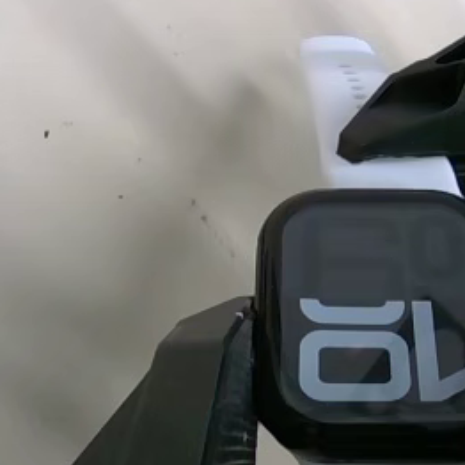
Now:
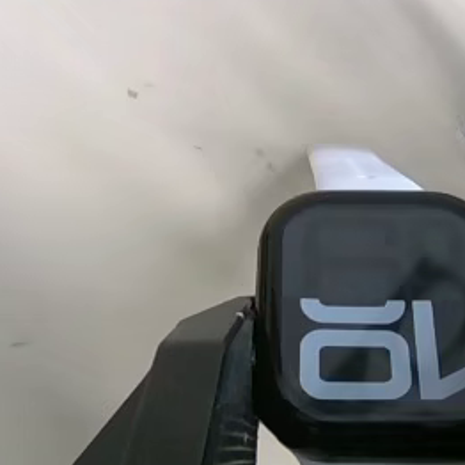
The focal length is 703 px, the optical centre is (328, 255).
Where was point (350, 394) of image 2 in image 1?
moved
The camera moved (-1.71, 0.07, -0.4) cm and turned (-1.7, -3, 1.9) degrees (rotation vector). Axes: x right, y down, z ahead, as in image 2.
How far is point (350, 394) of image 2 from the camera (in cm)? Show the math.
Match in image 1: it moved, so can't triangulate
Estimated depth ≈ 8.5 cm
